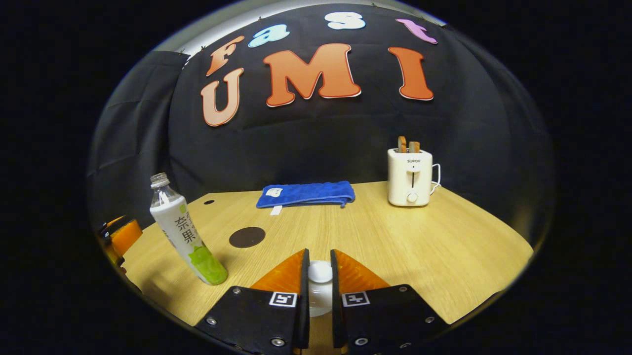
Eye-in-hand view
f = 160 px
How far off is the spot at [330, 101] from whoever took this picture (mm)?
It's about 550 millimetres away.
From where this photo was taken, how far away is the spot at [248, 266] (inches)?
Roughly 9.5 inches from the viewpoint.
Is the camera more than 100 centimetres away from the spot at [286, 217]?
nope
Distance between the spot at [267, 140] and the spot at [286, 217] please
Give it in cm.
Best guess: 39.8 centimetres.
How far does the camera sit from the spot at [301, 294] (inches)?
Around 2.9 inches.
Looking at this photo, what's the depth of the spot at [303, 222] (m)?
Approximately 0.422 metres.
